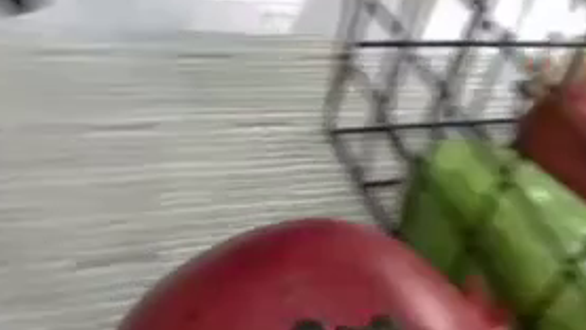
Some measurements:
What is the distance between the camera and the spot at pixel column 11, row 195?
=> 0.194 m
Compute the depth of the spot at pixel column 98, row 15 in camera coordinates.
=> 0.263 m
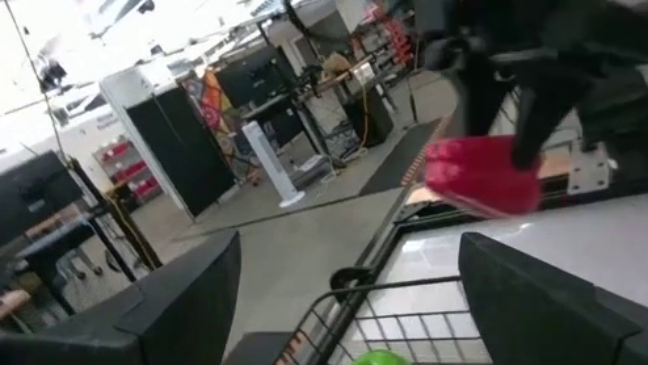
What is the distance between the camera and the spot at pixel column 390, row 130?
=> 4.677 m
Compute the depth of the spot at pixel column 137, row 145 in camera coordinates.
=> 4.899 m
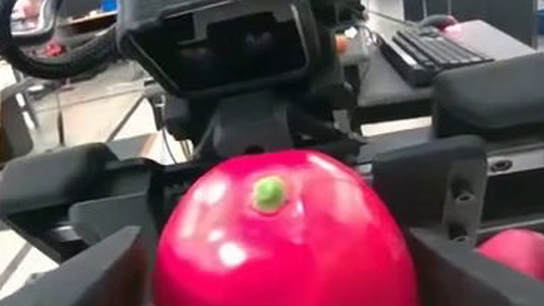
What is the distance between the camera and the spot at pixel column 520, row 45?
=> 1.011 m
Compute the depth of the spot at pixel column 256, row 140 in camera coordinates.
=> 0.149 m
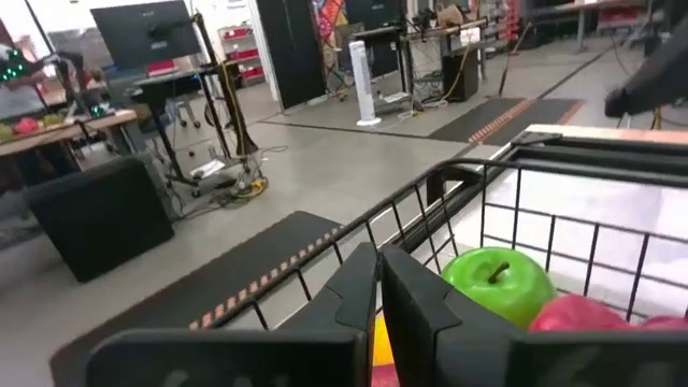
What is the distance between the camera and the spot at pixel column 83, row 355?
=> 1.496 m
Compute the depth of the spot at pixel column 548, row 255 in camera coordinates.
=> 0.293 m
